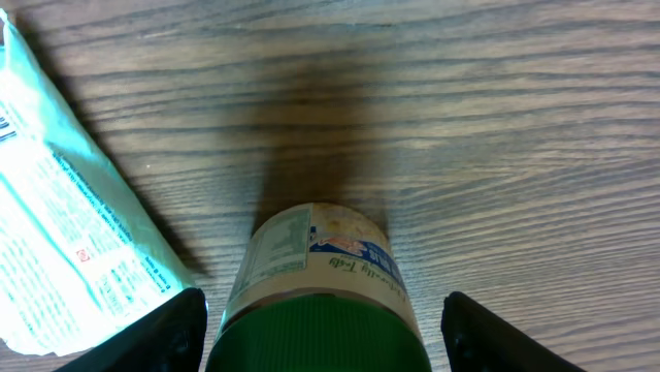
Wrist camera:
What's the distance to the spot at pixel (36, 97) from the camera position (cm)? 11.0
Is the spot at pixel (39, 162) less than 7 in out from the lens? Yep.
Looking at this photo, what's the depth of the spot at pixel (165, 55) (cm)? 12.2
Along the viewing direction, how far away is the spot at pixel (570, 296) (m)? 0.170
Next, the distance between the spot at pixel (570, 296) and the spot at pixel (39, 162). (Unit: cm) 24.0
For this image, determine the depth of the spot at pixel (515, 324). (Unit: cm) 17.7
